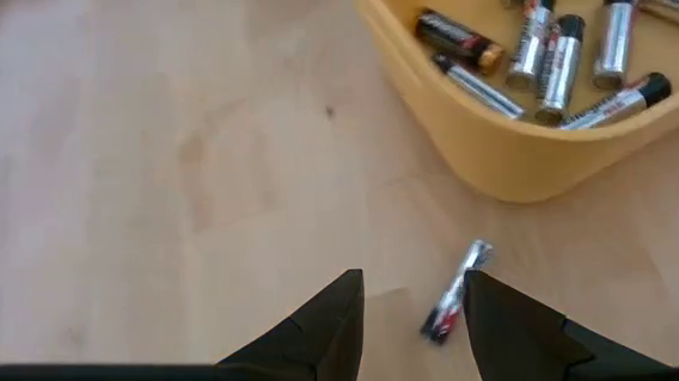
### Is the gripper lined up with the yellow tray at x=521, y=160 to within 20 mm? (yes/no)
No.

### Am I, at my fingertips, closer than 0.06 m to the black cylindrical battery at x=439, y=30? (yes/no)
No.

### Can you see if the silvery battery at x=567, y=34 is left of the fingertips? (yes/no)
No.

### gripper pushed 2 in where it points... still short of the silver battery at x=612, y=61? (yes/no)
Yes.

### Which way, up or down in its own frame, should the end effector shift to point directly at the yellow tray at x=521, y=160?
up

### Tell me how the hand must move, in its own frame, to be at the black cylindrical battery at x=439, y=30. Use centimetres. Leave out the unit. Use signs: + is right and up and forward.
1.4, 7.7, 10.3

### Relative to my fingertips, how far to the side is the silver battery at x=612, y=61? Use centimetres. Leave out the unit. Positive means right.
8.7

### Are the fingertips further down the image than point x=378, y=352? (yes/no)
No.

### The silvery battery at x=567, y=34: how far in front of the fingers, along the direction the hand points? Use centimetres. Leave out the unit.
9.3

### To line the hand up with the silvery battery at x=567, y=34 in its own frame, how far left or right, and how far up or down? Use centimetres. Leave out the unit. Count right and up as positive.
7.0, 7.4

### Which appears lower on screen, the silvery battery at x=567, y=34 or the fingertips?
The fingertips.

